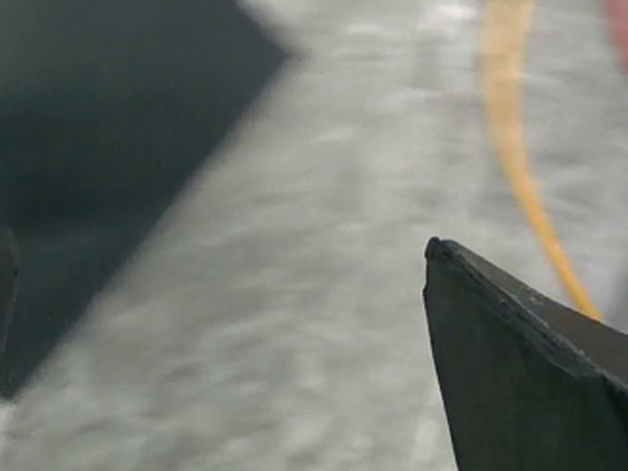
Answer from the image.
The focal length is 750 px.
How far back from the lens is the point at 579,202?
From the look of it, the point at 579,202 is 39 cm from the camera.

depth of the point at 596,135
From the lens, the point at 596,135 is about 39 cm away.

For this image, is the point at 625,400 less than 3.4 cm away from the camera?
Nope.

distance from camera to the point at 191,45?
The point at 191,45 is at a depth of 25 cm.

